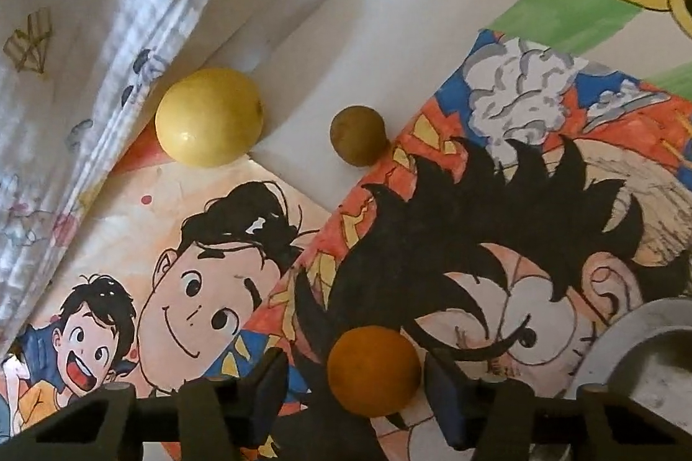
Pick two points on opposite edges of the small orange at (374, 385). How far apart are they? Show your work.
Physical size ~ 3.3 cm
Edge pixels: (374, 326), (374, 417)
Size in the image = 417 - 326 = 91 px
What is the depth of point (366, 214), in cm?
20.5
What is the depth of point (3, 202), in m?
0.194
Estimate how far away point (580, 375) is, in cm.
13.8
